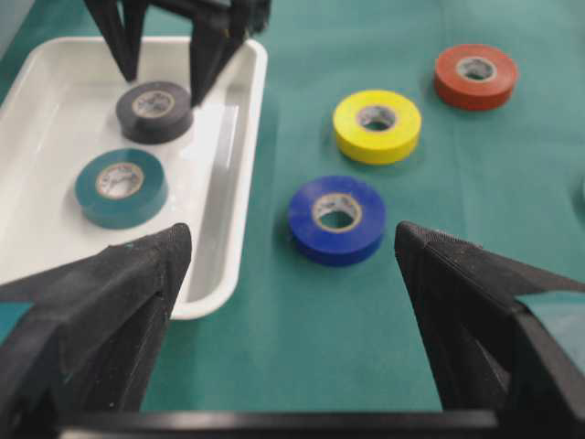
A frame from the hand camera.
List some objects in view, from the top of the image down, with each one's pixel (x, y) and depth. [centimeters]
- red tape roll: [469, 77]; 54.2 cm
- black tape roll: [156, 112]; 51.6 cm
- white plastic tray: [58, 114]; 55.2 cm
- yellow tape roll: [371, 126]; 52.1 cm
- blue tape roll: [121, 188]; 47.0 cm
- blue tape roll: [356, 242]; 42.4 cm

